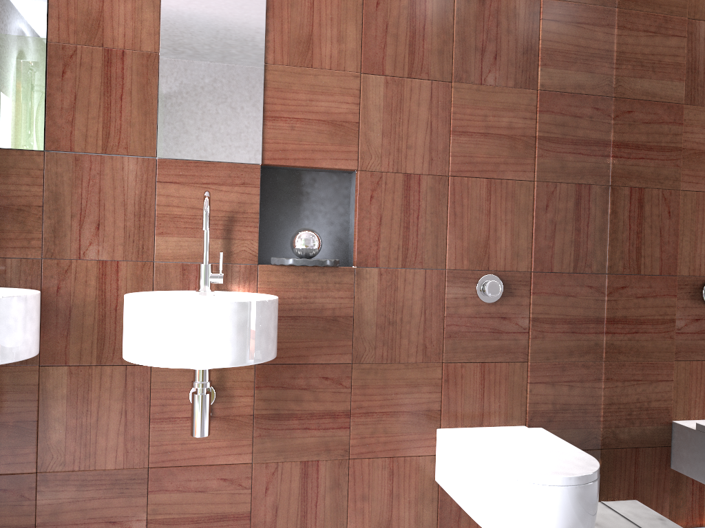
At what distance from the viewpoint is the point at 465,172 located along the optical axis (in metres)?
2.08

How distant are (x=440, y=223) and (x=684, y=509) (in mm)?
1132

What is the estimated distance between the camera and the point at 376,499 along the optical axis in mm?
2038

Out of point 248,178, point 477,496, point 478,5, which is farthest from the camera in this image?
point 478,5

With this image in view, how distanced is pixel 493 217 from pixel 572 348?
554 mm

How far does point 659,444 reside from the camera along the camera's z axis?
75.6 inches

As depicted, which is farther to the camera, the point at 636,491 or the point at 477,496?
the point at 636,491

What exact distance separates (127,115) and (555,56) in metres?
1.45

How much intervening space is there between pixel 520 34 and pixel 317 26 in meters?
0.71

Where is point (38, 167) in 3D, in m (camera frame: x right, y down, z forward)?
(-0.92, -0.28, 1.79)

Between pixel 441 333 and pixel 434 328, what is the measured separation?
3 cm

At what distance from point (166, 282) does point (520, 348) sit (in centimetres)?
121

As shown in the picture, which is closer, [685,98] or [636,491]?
[685,98]

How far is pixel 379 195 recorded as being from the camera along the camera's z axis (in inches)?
79.5

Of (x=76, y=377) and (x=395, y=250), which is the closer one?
(x=76, y=377)

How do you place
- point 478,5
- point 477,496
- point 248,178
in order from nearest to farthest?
1. point 477,496
2. point 248,178
3. point 478,5

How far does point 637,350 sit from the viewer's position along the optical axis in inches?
79.9

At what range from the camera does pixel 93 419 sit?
1840mm

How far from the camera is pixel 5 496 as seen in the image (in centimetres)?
179

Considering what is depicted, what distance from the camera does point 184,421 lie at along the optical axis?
6.22 ft

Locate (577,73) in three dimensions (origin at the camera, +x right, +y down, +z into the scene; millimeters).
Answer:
(796, -675, 2156)

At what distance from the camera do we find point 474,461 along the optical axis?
1772mm

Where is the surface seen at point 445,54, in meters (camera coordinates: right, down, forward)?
(0.31, -0.71, 2.06)
